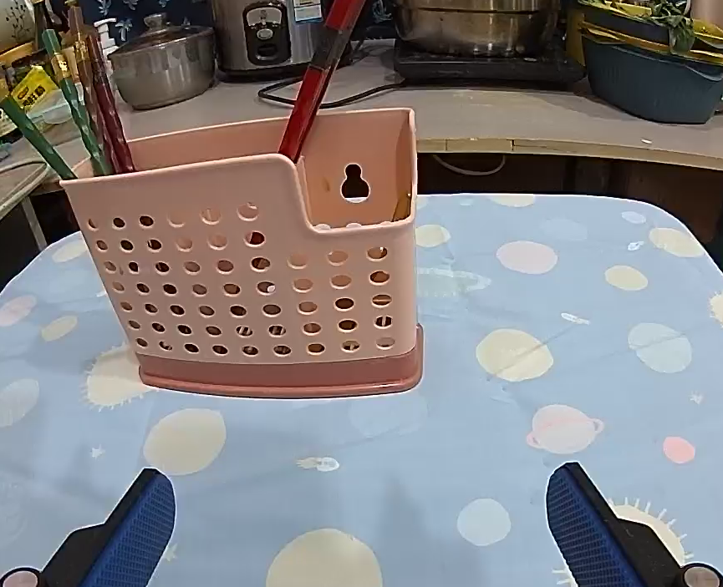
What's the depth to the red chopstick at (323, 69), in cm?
20.2 cm
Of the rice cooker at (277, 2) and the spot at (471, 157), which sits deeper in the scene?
the rice cooker at (277, 2)
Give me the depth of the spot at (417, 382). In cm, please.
29.7 cm
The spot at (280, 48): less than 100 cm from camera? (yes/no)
yes
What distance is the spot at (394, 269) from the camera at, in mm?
253 mm
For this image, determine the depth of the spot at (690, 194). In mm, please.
641 mm
